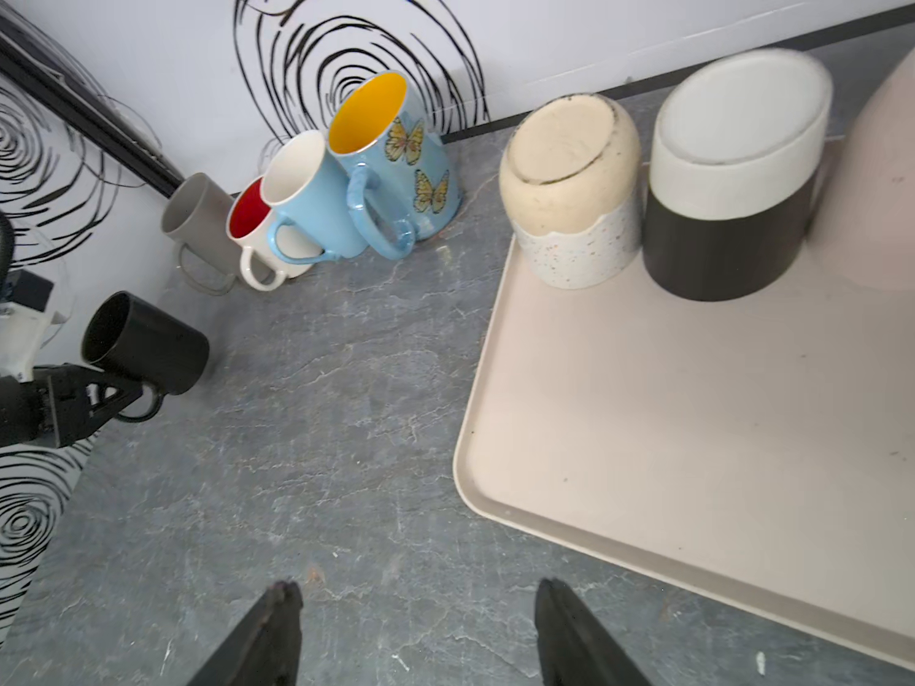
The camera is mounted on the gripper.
The way the tray located at [768, 446] must go, vertically in the frame, to land at the mug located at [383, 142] is up.
Carrying the mug to the tray located at [768, 446] means a horizontal move to the right in the frame.
